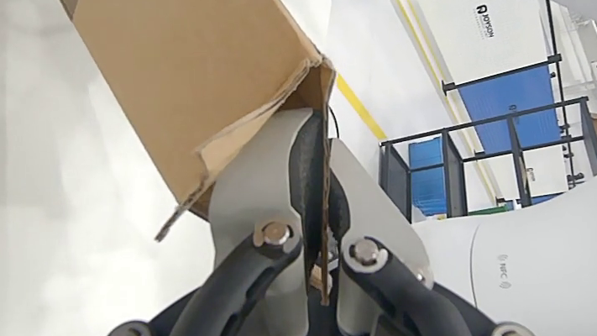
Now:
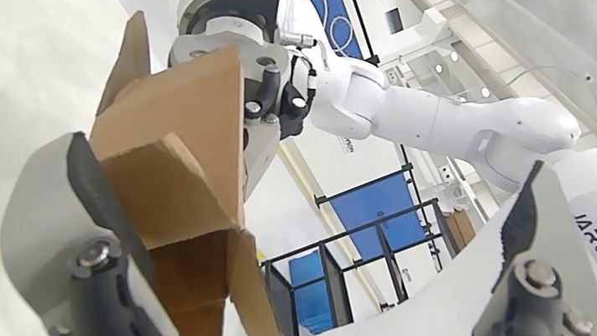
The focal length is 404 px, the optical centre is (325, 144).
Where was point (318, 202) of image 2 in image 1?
[446, 88]
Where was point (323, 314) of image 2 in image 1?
[437, 199]
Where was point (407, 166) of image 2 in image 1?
[554, 58]
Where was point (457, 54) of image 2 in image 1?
out of view
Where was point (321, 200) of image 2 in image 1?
[449, 87]
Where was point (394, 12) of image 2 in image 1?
out of view
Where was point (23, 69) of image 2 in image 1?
out of view
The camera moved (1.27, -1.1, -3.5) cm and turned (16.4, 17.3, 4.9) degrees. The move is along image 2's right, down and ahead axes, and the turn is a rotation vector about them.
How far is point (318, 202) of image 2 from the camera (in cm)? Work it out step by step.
In image 1: (446, 88)
Lens distortion: small
Without the rotation = (446, 88) rotated by (-16.4, -17.3, -4.9) degrees = (320, 200)
Disparity in x = 320 - 318 = 2 px, too small to triangulate
Depth ≈ 408.1 cm
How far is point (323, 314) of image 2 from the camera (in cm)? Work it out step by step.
In image 1: (437, 199)
Lens distortion: small
Without the rotation = (437, 199) rotated by (-16.4, -17.3, -4.9) degrees = (325, 316)
Disparity in x = 325 - 323 = 2 px, too small to triangulate
Depth ≈ 229.5 cm
